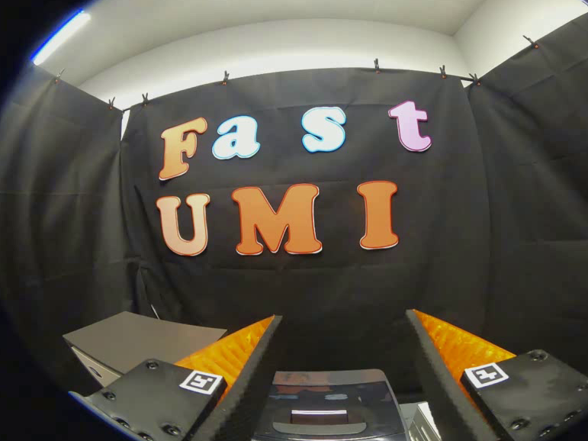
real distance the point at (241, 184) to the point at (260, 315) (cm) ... 66.6
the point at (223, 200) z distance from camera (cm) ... 104.2
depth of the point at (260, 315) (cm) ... 103.1
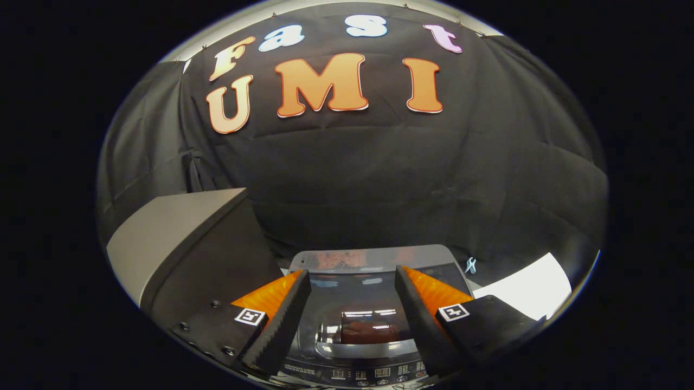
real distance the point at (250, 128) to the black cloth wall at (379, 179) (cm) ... 63.4
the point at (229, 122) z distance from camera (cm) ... 59.3
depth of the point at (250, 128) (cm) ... 62.3
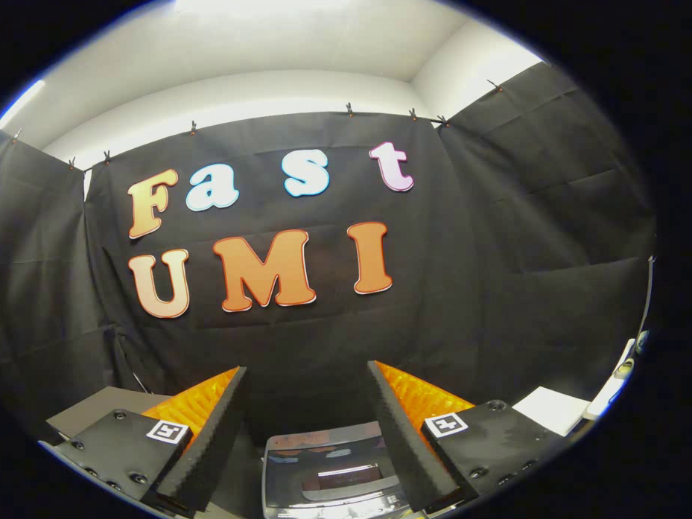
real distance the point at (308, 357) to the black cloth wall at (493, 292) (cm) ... 91.8
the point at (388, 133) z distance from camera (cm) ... 106.5
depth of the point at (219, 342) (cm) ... 79.2
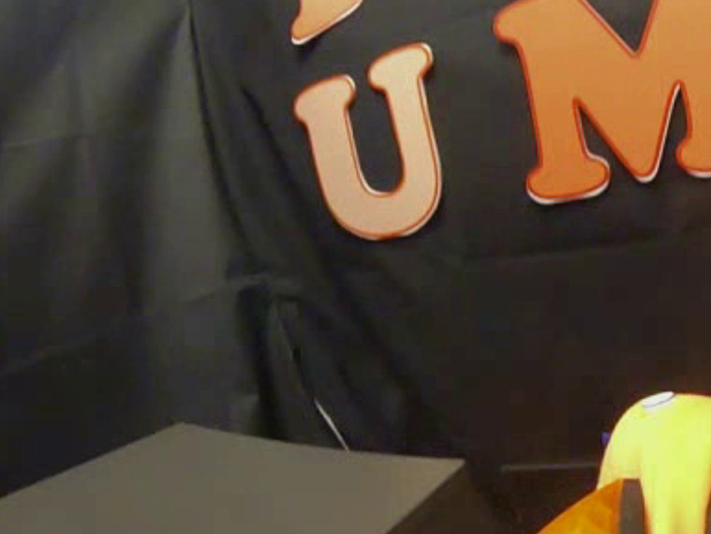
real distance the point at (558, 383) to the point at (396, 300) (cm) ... 30.9
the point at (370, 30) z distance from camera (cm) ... 91.5
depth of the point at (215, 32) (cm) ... 114.8
